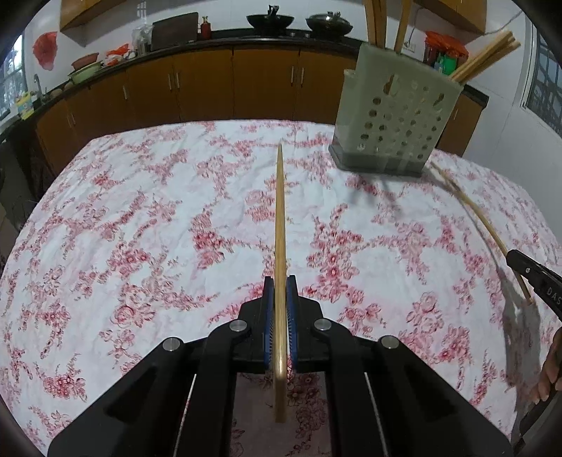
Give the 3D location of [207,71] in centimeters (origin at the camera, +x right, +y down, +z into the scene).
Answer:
(-43.5, -93.6, 99.7)

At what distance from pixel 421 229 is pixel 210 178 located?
0.728 ft

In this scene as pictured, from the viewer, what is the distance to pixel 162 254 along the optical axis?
0.15 meters

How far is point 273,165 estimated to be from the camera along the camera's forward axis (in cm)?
23.2

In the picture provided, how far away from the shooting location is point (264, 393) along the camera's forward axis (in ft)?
0.32

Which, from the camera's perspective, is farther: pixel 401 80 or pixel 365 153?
pixel 365 153

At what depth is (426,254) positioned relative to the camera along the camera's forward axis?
16.6cm

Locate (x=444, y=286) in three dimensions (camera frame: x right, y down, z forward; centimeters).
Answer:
(14.2, 5.1, 14.4)

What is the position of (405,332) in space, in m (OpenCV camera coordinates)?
(0.088, 0.073, 0.121)

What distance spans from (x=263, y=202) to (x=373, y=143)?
13.8 cm

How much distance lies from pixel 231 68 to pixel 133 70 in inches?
26.89

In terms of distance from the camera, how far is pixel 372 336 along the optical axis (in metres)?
0.12

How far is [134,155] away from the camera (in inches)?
9.47

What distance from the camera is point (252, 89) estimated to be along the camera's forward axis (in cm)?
111.7

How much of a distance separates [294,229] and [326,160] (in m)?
0.12

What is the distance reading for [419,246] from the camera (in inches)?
6.76

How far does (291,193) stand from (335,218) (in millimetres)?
48

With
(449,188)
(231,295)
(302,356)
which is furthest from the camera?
(449,188)

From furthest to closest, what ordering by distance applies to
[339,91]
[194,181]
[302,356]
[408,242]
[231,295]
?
1. [339,91]
2. [194,181]
3. [408,242]
4. [231,295]
5. [302,356]

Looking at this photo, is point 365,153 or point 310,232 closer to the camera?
point 310,232

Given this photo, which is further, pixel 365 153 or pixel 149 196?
pixel 365 153

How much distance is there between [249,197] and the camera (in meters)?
0.20

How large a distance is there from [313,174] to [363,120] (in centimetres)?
8.0
